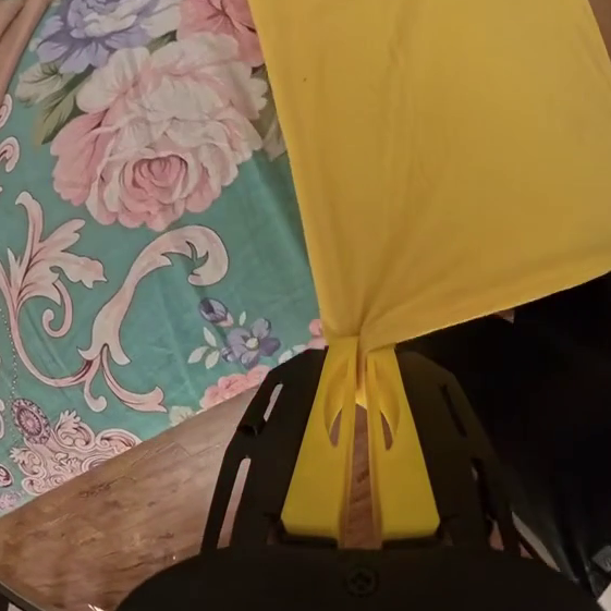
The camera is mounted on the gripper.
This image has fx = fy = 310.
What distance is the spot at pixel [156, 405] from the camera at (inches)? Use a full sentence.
The spot at pixel [156, 405] lies at roughly 11.6 inches from the camera.
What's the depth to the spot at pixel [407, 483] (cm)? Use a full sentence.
The spot at pixel [407, 483] appears at a camera distance of 6.3 centimetres.
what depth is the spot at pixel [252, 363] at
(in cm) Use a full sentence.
The camera sees the spot at pixel [252, 363] at a depth of 31.0 centimetres.
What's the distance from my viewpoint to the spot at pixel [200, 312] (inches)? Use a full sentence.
From the viewpoint of this photo, the spot at pixel [200, 312] is 10.9 inches away.
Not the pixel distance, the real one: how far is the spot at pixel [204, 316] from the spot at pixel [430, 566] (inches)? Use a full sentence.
Measured in 3D, the distance from the spot at pixel [204, 316] to the spot at pixel [430, 566] is 10.6 inches.
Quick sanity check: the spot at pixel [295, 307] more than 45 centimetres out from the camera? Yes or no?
no
